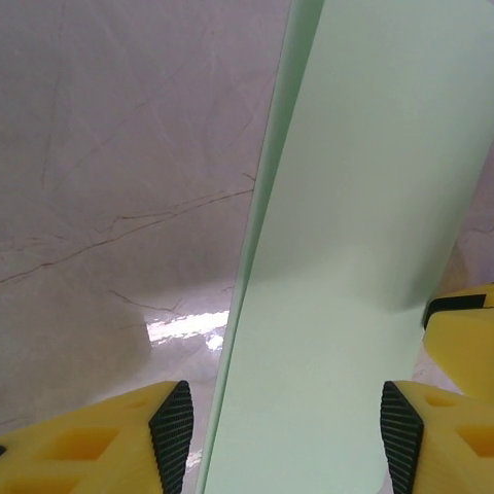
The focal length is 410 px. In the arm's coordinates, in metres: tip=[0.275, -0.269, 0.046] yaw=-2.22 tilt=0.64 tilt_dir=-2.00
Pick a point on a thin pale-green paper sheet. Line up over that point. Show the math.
Thin pale-green paper sheet: at (408, 79)
Where the gripper would land: (225, 347)
Offset right in the image ≈ 0.066 m
Offset up in the image ≈ 0.072 m
Image right, in the arm's axes = (cos(yaw), sin(yaw)) = (cos(-2.22), sin(-2.22)) = (-0.605, -0.797)
Image up, in the arm's axes = (-sin(yaw), cos(yaw)) = (0.797, -0.605)
Move = offset right × image right + offset up × image up = 0.066 × (-0.605, -0.797) + 0.072 × (0.797, -0.605) = (0.017, -0.096) m
Goal = tip + move = (0.275, -0.269) + (0.017, -0.096) = (0.292, -0.365) m
Distance to move = √(0.017² + (-0.096)²) = 0.097 m
Lined up already (within 0.02 m)? 0.097 ≥ 0.02, so no
